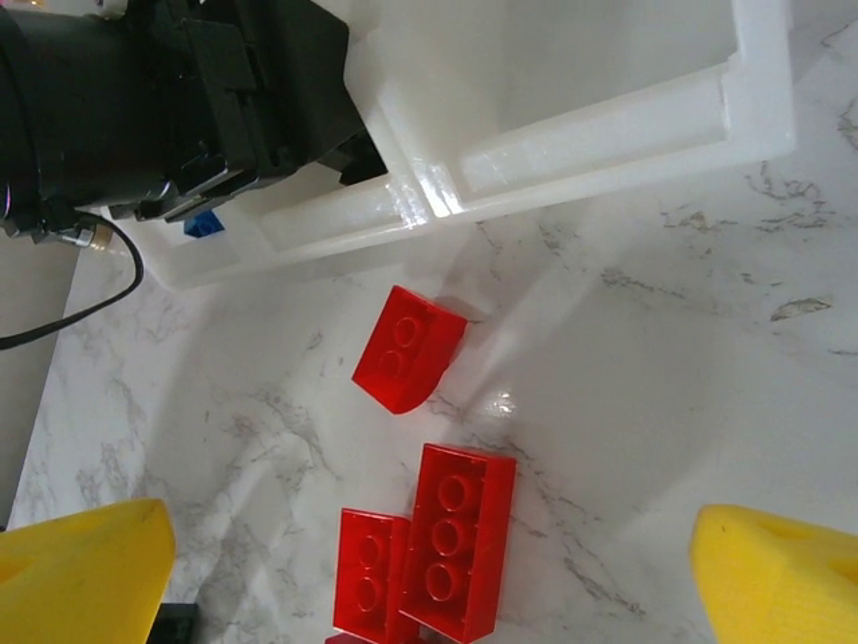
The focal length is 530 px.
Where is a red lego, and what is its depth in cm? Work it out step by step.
Pixel: (412, 345)
Edges: (384, 406), (432, 302)
Span in the image = √((432 - 384)² + (406 - 302)²) = 115 px
True span ≈ 4.8 cm
Distance from the camera = focal length · true span / span in the image = 530 · 4.8 / 115 = 22.1 cm
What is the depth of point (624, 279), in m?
0.19
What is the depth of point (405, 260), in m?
0.26
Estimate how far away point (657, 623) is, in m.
0.16
